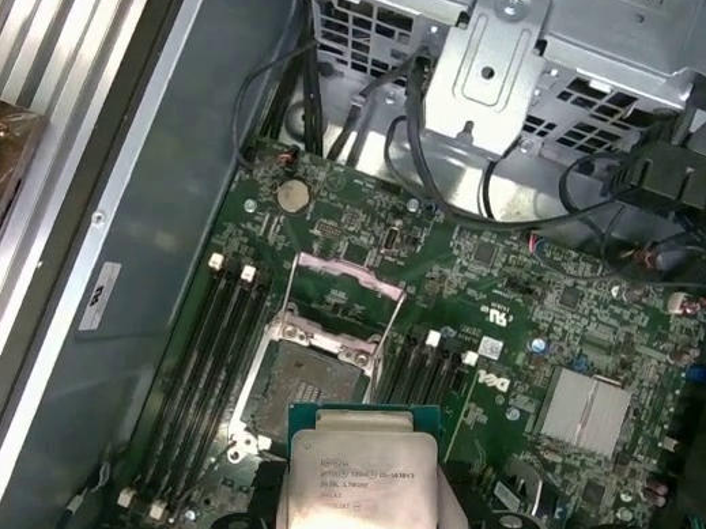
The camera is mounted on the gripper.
- Does the spot at x=509, y=456 lie beyond 16 cm of the camera? (Y/N)
- Y.
- how far is it the spot at x=304, y=48 to the spot at x=595, y=472
Use cm.
- 31.2 cm.
- Find the distance between the spot at x=367, y=46 and the camera. Use cm.
- 31.4 cm.
- Check whether the distance from the camera to the spot at x=284, y=146 exceeds 10 cm. (Y/N)
- Y.
- Checking: how far is the spot at x=461, y=437 from the spot at x=416, y=48, in cm?
- 22.5 cm.
- Checking: how far is the spot at x=284, y=146 from the spot at x=367, y=46, in cm?
- 7.7 cm.
